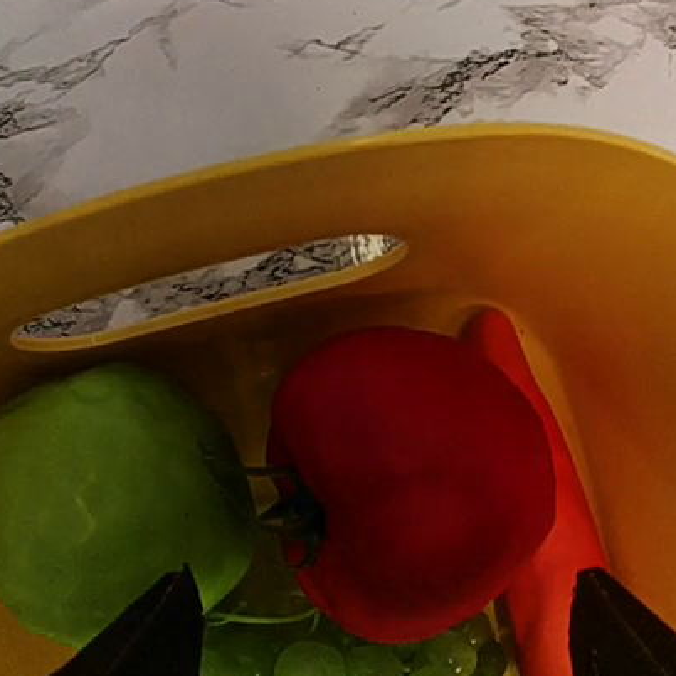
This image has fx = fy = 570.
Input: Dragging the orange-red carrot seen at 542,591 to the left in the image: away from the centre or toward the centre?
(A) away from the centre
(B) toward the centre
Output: B
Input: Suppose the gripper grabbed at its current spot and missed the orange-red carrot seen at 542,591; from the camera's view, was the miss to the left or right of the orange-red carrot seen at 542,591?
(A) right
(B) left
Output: B
